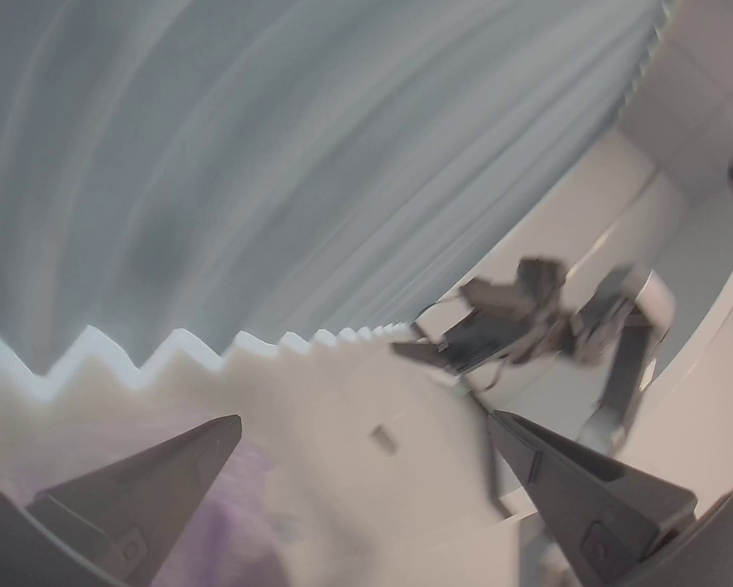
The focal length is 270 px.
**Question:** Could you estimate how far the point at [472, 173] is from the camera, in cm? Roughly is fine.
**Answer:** It's about 73 centimeters away.

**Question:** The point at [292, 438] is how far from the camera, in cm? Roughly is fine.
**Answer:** That's 63 centimeters.

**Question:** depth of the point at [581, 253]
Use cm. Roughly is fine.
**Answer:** I'd say 168 centimeters.

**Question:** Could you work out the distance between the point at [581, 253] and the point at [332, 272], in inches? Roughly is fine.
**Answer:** The distance is about 78 inches.

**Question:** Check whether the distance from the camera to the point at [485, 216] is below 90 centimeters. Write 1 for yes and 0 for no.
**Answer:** 0

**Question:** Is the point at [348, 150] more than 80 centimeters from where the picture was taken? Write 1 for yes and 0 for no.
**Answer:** 0

